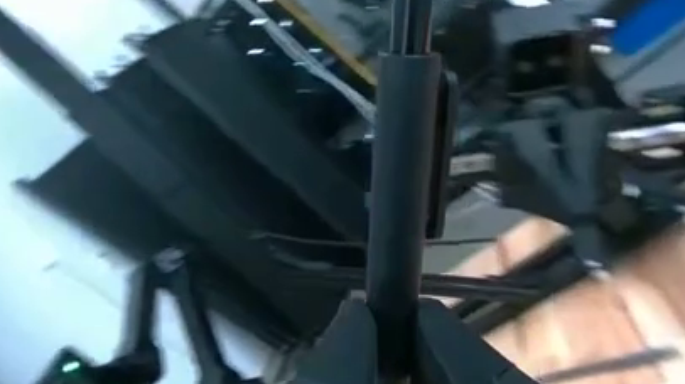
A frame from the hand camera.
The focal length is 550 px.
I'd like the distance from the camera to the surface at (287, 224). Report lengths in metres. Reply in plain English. The distance from the camera to the surface at (287, 224) comes out to 2.88m.
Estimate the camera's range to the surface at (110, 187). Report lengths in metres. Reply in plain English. The surface at (110, 187) appears at a camera distance of 2.84m.
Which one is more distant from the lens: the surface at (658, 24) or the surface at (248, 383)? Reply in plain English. Of the surface at (658, 24) and the surface at (248, 383), the more remote from the camera is the surface at (658, 24).
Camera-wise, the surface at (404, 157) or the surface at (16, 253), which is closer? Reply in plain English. Between the surface at (404, 157) and the surface at (16, 253), the one more in the foreground is the surface at (404, 157).
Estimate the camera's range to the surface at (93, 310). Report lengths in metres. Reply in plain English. The picture puts the surface at (93, 310) at a depth of 2.92m.
